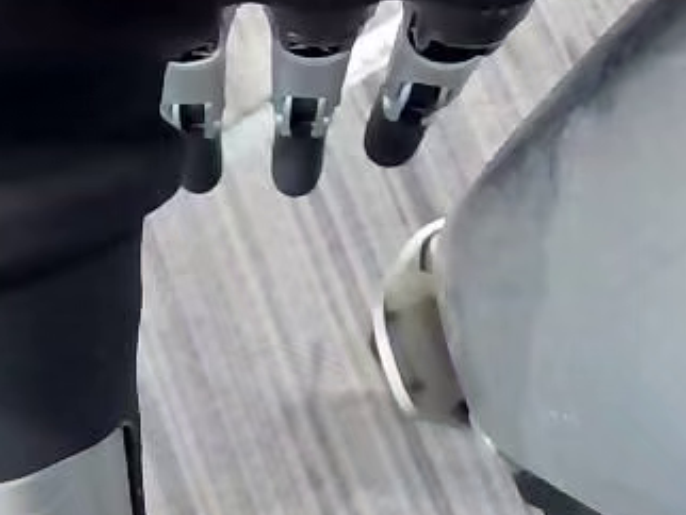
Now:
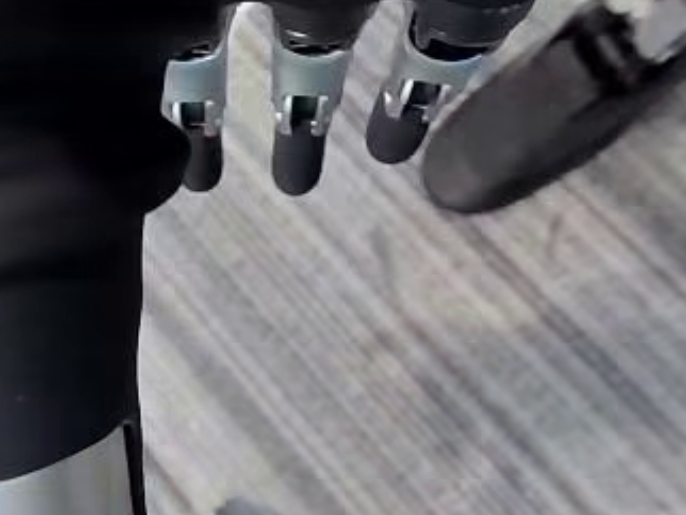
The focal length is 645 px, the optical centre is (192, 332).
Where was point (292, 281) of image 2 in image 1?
[238, 354]
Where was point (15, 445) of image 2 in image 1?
on the gripper
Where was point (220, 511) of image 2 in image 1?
out of view
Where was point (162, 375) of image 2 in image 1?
hidden
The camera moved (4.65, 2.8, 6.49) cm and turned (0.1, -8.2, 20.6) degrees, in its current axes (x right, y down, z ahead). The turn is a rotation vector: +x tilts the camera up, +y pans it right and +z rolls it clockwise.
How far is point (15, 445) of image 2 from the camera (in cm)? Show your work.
Match in image 1: it moves with the camera, so can't triangulate
Estimated depth ≈ 6.3 cm
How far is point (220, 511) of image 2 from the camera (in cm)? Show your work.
Match in image 1: out of view, so can't triangulate
Estimated depth ≈ 55.0 cm
